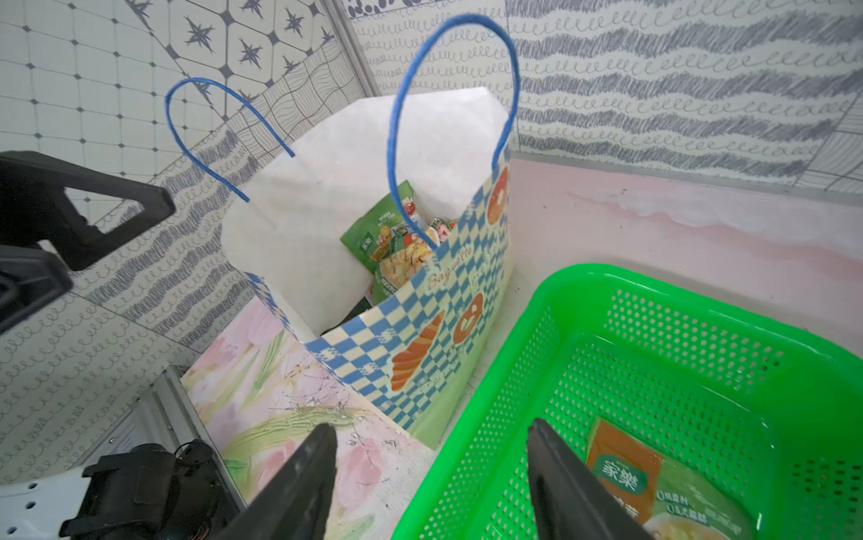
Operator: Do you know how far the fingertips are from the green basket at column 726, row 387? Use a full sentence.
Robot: The green basket lies roughly 37.4cm from the fingertips.
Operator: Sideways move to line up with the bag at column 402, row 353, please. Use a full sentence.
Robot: The left-right offset of the bag with respect to the end effector is 1.9cm left.
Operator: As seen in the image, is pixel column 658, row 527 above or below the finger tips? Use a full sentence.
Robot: In the image, pixel column 658, row 527 is below the finger tips.
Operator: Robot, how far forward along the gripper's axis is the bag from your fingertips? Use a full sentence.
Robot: Only counting the approach direction, the bag is forward of the fingertip plane by 10.5cm.
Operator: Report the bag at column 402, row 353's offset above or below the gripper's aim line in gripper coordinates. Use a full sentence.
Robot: In the gripper's frame, the vertical correction needed to align with the bag at column 402, row 353 is 6.3cm down.
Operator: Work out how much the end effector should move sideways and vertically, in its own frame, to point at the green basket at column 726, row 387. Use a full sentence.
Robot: In the gripper frame, pointing the fingers straight at the green basket at column 726, row 387 calls for a shift of 30.1cm right and 15.2cm down.
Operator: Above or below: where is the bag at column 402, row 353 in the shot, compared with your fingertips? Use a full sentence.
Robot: In the shot, the bag at column 402, row 353 is above the fingertips.
